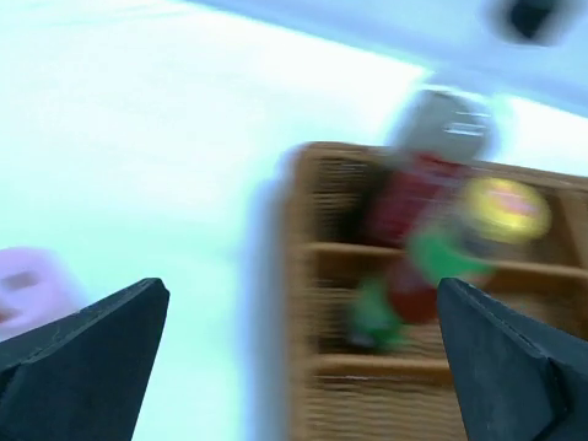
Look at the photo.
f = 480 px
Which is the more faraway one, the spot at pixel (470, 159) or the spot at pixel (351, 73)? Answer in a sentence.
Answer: The spot at pixel (351, 73), it's more distant.
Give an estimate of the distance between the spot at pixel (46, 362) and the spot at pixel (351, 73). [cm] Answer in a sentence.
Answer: My estimate is 51.4 centimeters.
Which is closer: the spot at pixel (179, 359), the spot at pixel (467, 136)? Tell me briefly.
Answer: the spot at pixel (467, 136)
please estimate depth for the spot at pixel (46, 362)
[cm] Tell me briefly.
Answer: Somewhere near 8.7 centimeters.
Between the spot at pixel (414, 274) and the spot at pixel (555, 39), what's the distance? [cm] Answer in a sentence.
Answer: I'd say 43.9 centimeters.
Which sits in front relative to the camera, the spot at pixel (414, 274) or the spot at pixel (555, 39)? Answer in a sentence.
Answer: It's the spot at pixel (414, 274).
